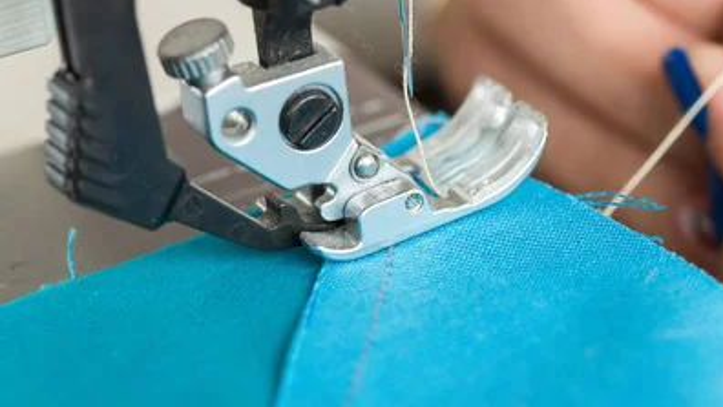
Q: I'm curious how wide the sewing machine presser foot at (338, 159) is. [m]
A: approximately 0.020 meters
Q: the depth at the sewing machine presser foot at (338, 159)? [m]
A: approximately 0.184 meters
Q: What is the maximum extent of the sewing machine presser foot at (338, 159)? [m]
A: approximately 0.039 meters
